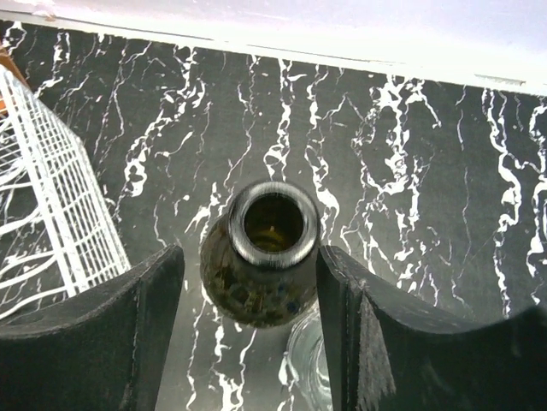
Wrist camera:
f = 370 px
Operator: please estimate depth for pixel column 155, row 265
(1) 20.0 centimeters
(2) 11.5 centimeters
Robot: 2
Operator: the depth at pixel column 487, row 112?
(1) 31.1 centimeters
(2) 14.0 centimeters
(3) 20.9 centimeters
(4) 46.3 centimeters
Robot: 4
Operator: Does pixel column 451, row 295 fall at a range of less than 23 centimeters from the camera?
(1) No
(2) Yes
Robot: 1
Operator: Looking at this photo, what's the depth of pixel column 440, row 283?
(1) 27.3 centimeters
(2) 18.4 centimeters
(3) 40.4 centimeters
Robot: 3
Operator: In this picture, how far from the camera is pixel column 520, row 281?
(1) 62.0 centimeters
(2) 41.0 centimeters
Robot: 2
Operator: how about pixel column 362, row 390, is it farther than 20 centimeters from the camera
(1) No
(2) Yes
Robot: 1
